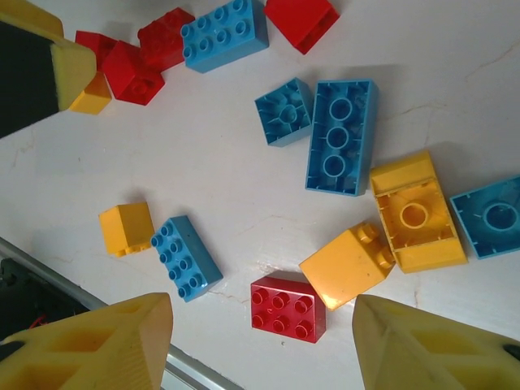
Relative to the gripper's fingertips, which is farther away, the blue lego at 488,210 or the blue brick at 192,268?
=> The blue brick.
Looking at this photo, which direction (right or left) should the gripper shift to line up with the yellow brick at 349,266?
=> Right.
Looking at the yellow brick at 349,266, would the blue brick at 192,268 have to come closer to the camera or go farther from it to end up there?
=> Closer.
